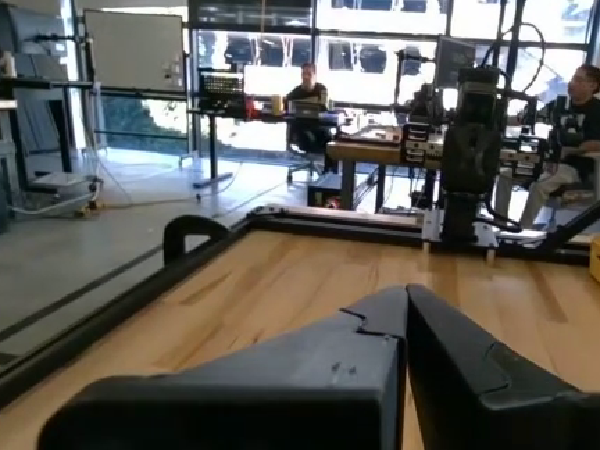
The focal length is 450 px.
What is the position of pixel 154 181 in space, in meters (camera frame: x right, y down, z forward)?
(-1.465, -0.449, 4.857)

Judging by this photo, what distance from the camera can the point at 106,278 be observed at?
281.6 cm

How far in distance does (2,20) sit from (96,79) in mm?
888

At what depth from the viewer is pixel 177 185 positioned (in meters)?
4.717

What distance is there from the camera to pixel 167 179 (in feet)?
16.179

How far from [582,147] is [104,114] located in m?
4.697

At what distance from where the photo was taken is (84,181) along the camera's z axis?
425.1cm

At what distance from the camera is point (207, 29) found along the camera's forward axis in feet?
15.988

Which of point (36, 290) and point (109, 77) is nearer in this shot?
point (36, 290)

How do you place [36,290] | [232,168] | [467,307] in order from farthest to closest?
[232,168], [36,290], [467,307]

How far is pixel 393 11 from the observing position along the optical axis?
432.5cm

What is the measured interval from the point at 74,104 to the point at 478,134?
503.0cm

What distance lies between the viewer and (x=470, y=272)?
2.136 feet

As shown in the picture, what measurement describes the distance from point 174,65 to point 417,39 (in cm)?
241.7

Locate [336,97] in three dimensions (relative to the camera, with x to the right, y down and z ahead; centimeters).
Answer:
(38.9, -130.2, 460.6)

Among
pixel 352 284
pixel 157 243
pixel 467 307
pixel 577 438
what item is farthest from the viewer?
pixel 157 243

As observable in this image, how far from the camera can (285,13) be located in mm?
4610

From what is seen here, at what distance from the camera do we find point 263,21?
4.687 metres

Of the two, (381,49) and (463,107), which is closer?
(463,107)

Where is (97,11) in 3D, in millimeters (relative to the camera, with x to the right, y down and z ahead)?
(-1976, -2114, 4739)

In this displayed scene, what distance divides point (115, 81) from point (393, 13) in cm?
290.8

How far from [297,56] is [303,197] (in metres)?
1.568

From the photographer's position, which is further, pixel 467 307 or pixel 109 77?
pixel 109 77
